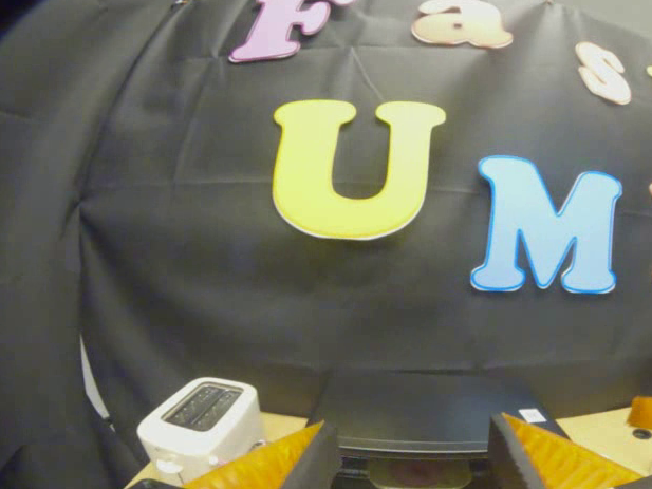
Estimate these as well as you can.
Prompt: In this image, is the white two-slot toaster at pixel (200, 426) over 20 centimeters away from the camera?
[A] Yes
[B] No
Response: [A]

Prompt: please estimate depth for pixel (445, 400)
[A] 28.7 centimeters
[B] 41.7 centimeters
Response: [B]

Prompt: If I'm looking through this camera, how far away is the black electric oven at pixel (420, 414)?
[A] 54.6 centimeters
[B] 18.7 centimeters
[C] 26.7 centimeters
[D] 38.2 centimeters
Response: [D]

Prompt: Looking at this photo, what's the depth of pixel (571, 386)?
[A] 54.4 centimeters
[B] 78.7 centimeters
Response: [A]

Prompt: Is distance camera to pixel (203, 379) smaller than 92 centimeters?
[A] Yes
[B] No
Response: [A]

